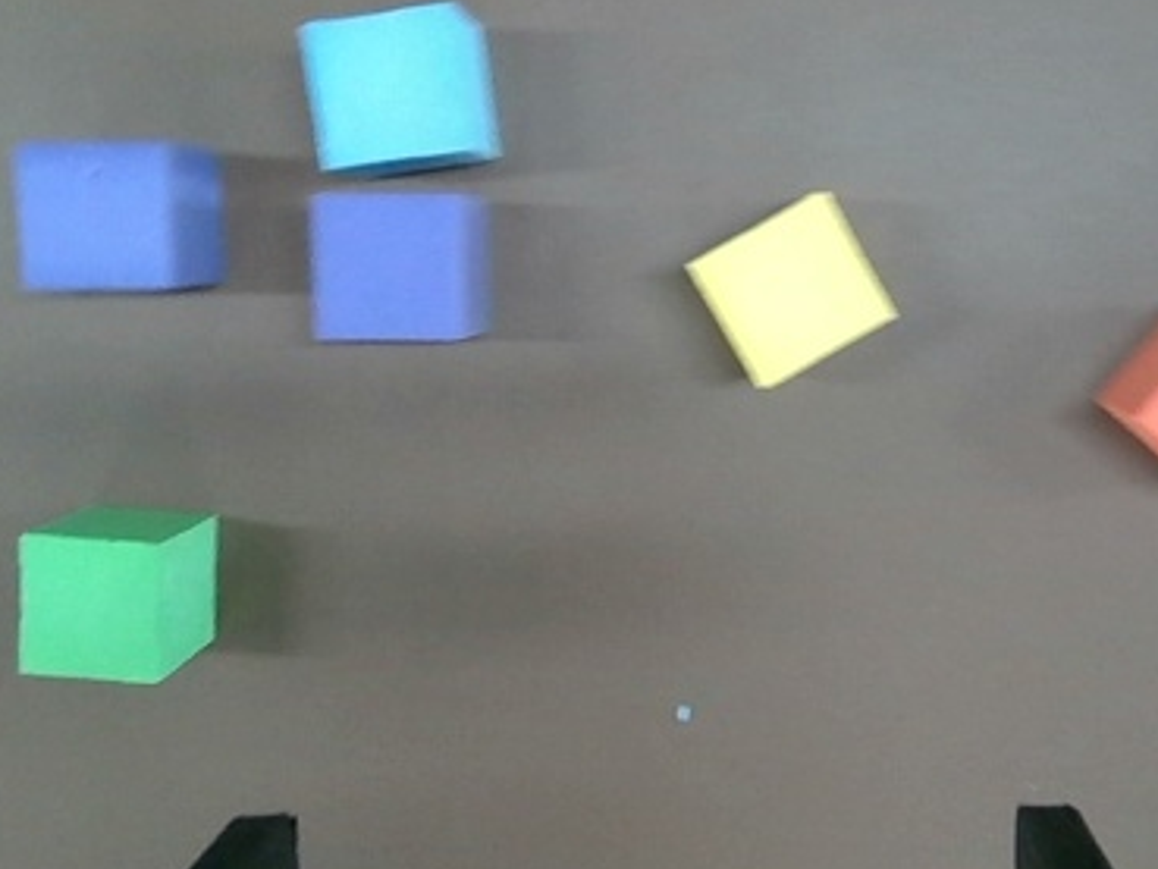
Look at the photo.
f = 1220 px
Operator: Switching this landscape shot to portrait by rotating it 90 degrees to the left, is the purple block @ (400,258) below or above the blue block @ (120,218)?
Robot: above
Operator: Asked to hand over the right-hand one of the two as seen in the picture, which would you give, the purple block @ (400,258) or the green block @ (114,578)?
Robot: the purple block
